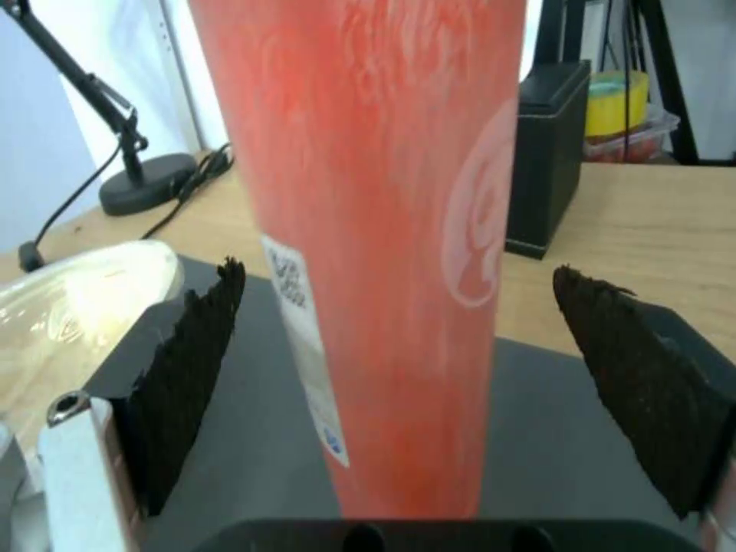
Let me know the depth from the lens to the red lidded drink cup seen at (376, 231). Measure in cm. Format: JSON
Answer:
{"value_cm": 7.3}
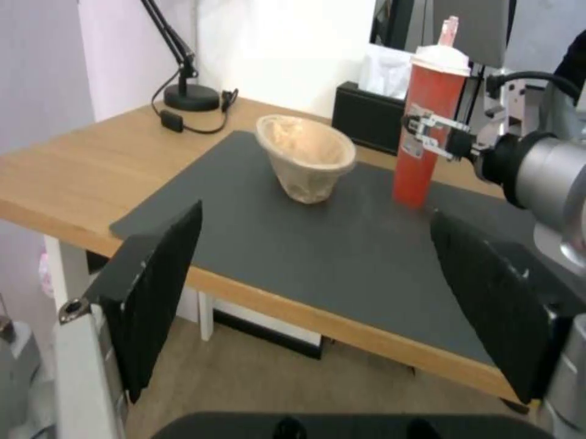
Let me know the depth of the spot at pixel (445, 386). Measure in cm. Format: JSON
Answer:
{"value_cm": 123.5}
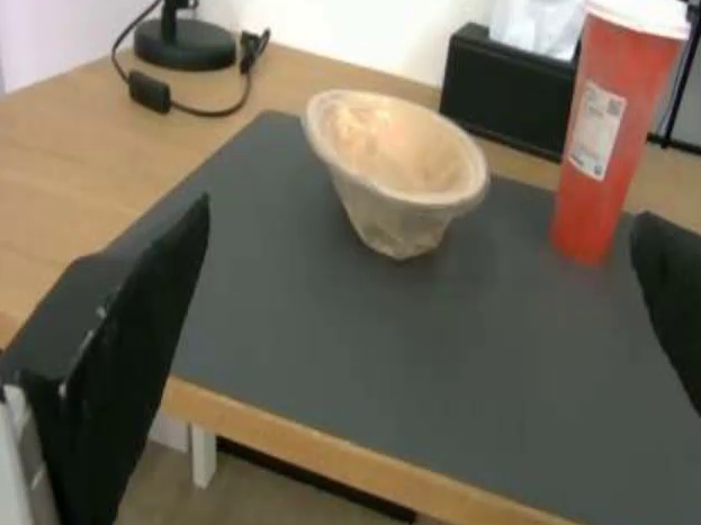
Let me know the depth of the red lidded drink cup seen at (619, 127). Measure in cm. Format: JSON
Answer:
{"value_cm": 45.1}
